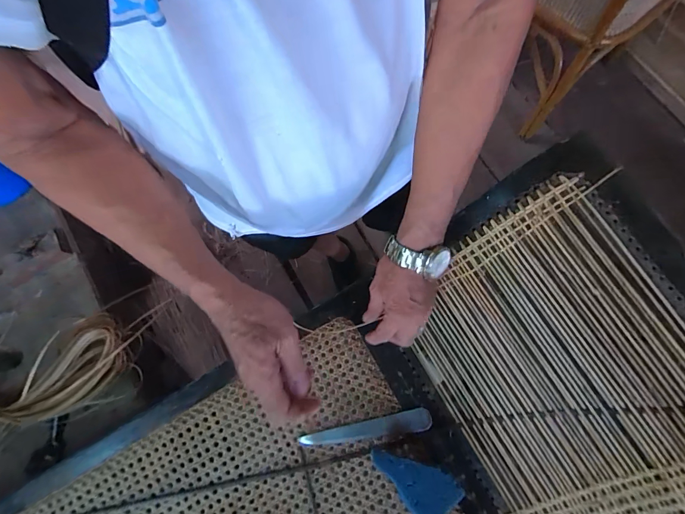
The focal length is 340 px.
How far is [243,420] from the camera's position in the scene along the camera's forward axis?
1.550 ft

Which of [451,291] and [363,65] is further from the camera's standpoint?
[451,291]

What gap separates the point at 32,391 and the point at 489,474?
70.3 cm

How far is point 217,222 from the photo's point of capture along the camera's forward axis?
1.679 feet

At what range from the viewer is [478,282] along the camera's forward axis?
46.0 centimetres

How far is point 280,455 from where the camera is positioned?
0.461 metres

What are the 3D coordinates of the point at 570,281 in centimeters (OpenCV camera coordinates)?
(27.4, 3.0, 40.2)

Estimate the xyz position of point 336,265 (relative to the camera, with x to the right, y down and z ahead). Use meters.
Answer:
(-0.021, 0.032, 1.231)

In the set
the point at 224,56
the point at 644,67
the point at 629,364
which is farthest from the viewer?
the point at 644,67

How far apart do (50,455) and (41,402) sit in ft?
0.312

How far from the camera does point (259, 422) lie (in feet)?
1.549

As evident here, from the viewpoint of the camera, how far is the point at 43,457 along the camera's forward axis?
1.788ft

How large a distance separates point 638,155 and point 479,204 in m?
1.436

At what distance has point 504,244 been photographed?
1.433ft

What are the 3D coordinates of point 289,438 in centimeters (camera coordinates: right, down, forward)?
(-7.3, 25.2, 46.7)

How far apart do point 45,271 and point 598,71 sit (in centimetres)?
200.5

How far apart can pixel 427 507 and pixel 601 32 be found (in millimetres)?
1264

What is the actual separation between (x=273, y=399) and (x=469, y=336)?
0.941ft

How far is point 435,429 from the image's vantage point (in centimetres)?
46.4

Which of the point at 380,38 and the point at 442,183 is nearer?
the point at 380,38

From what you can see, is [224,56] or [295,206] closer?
[224,56]

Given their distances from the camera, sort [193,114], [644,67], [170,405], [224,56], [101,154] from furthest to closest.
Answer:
[644,67] > [170,405] > [101,154] > [193,114] > [224,56]

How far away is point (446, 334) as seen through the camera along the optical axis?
0.477 meters
